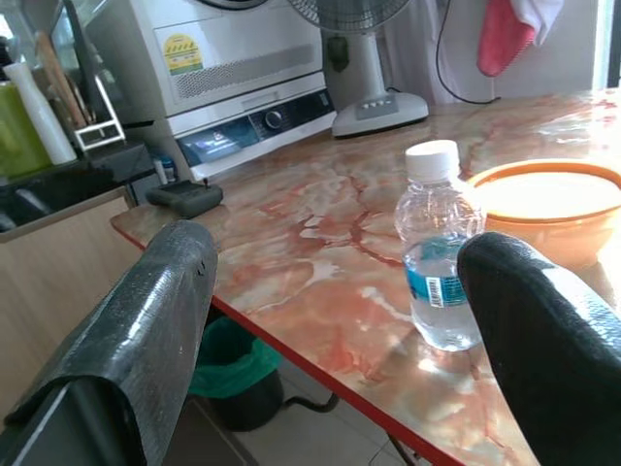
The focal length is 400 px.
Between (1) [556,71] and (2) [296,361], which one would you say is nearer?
(2) [296,361]

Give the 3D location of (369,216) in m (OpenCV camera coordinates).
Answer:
(0.065, -0.018, 0.497)

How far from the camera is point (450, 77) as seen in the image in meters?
1.055

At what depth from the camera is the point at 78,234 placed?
37.96 inches

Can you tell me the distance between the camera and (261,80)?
1.119 metres

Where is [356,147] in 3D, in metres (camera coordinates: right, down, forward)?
(0.084, -0.176, 0.839)

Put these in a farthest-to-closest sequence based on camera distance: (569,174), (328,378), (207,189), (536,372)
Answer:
(207,189), (569,174), (328,378), (536,372)

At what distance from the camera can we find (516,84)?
976mm

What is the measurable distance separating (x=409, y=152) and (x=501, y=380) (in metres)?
0.165

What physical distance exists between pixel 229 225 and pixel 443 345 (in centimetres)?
40.0

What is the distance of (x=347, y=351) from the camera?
11.31 inches

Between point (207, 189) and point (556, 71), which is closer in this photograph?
point (207, 189)

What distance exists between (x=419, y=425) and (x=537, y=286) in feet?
0.581

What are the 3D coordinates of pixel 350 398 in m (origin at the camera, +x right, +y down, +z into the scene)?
(0.022, 0.111, 0.260)

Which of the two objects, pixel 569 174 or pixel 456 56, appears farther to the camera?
pixel 456 56

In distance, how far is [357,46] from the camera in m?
0.973

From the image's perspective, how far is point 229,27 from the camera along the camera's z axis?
100.9cm

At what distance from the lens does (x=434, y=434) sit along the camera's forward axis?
0.212m

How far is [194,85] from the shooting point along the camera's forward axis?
3.235 ft

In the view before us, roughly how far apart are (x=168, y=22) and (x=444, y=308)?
945 millimetres

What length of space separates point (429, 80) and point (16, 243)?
3.601 feet

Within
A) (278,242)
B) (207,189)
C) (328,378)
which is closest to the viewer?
(328,378)

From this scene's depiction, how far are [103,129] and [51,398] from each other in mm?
1169
